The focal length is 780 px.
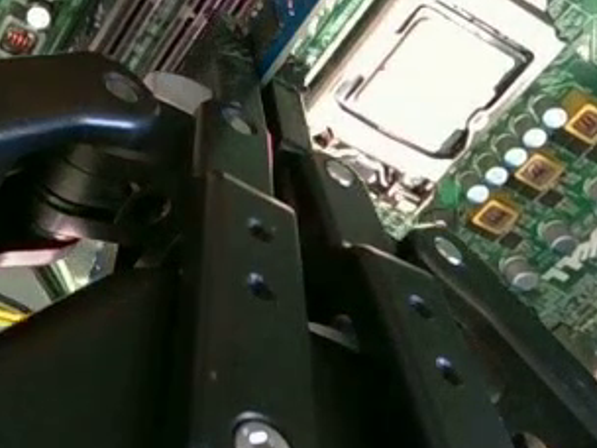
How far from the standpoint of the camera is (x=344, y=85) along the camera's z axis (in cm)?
20.1

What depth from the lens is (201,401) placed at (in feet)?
0.22

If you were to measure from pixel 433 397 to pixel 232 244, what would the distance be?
26 mm

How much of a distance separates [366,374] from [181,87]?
64 millimetres

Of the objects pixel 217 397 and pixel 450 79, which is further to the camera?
pixel 450 79

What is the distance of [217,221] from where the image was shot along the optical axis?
3.59 inches

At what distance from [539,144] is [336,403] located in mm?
149

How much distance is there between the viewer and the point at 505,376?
0.366ft

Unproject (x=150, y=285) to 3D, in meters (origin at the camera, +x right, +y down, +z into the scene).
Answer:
(-0.016, 0.007, 0.086)

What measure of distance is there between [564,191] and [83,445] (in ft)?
0.66

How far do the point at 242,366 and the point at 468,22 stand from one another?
0.472 ft

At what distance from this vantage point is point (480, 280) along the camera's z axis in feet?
0.40

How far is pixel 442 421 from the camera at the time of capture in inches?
3.16

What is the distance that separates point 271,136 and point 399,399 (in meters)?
0.06

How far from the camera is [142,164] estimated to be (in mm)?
110

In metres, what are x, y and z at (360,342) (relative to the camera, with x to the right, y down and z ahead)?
(0.007, 0.014, 0.096)

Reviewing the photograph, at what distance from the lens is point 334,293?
105 mm

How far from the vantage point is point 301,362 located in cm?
7.8

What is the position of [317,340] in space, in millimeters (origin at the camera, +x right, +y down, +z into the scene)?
(2, 14, 95)

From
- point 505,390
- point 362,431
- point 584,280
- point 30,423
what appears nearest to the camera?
point 30,423

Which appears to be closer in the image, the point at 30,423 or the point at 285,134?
the point at 30,423

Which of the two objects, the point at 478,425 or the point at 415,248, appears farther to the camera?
the point at 415,248

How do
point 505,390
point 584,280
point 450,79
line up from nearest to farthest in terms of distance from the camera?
point 505,390 → point 450,79 → point 584,280
